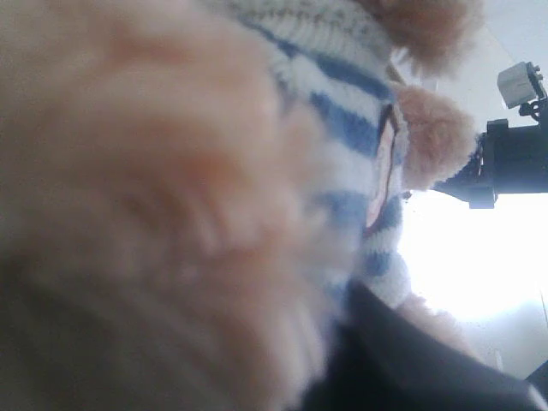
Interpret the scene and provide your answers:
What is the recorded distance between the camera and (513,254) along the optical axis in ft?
2.39

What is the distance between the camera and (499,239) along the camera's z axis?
27.25 inches

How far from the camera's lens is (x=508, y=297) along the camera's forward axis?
653 mm

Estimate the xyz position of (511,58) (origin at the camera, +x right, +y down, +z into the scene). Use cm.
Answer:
(64.1, -34.2, 114.1)

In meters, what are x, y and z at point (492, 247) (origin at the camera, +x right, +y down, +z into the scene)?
(0.340, 0.093, 0.657)

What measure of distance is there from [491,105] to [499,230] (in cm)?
29.4

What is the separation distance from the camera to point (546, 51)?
1.14m

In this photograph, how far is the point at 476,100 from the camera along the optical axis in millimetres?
794

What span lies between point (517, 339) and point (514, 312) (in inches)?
1.63

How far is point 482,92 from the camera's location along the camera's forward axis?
0.84 meters

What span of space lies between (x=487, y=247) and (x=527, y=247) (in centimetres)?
23.7

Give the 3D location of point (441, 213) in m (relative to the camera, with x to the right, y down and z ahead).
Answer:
(0.215, 0.034, 0.538)

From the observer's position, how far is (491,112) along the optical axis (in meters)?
0.85

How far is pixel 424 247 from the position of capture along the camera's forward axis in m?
0.48

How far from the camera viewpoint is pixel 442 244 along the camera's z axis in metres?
0.52

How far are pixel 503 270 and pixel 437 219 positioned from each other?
0.23m
